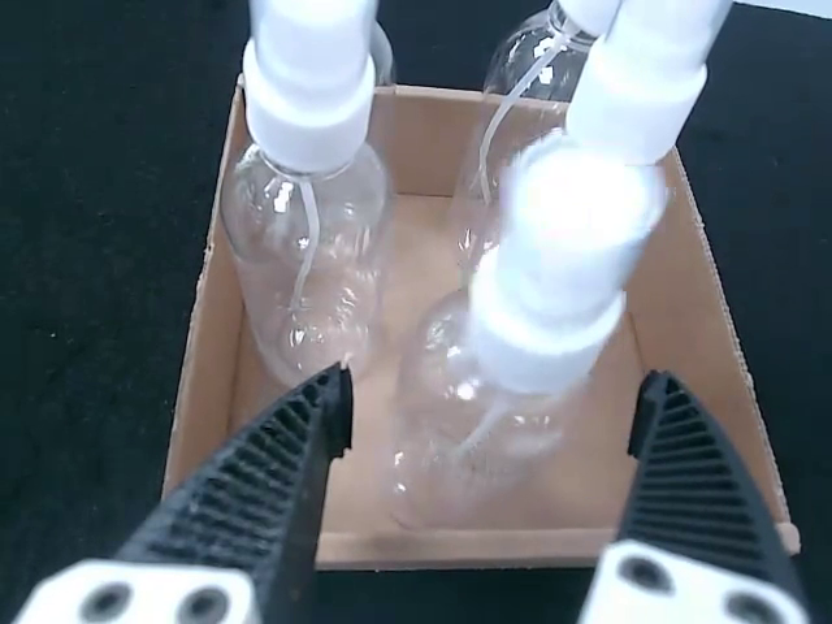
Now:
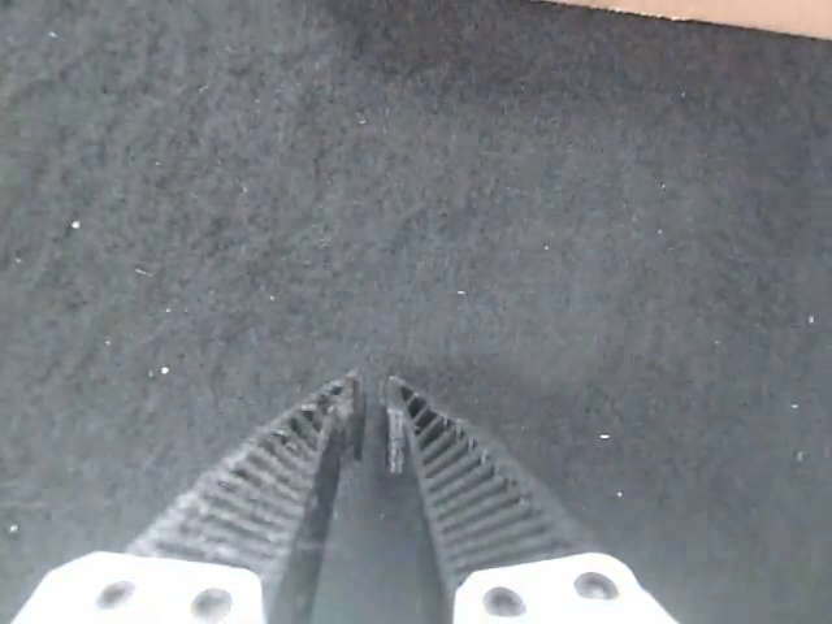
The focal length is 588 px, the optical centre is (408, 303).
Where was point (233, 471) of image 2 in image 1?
on the gripper
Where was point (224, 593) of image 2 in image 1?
on the gripper
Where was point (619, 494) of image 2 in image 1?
out of view
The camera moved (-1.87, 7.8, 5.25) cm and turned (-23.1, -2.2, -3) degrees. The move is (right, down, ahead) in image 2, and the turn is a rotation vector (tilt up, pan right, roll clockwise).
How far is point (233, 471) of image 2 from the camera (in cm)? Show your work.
Match in image 1: it moves with the camera, so can't triangulate
Depth: about 9.8 cm
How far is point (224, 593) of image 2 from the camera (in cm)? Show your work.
Match in image 1: it moves with the camera, so can't triangulate
Depth: about 7.5 cm
